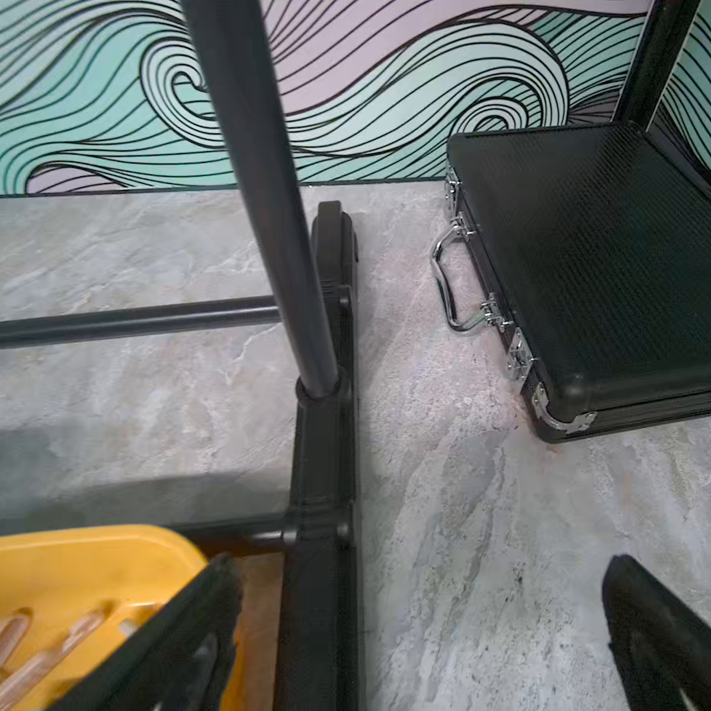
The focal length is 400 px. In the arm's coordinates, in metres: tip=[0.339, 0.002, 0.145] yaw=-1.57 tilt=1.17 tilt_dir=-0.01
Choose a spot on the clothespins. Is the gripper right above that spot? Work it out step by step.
Clothespins: pixel (2, 646)
Spot straight below the gripper: (404, 656)
Offset right in the image ≈ -0.193 m
Offset up in the image ≈ -0.001 m
Image right, in the arm's axes = (cos(yaw), sin(yaw)) = (cos(-1.57), sin(-1.57)) = (0.001, -1.000)
Image up, in the arm's axes = (-sin(yaw), cos(yaw)) = (1.000, 0.001)
Move = offset right · image right + offset up · image up = -0.193 · (0.001, -1.000) + (-0.001) · (1.000, 0.001) = (-0.001, 0.193) m
New position = tip + move = (0.339, 0.002) + (-0.001, 0.193) = (0.338, 0.195) m
Length of the move = √((-0.001)² + 0.193²) = 0.193 m
Lined up (within 0.02 m)? 0.193 ≥ 0.02, so no
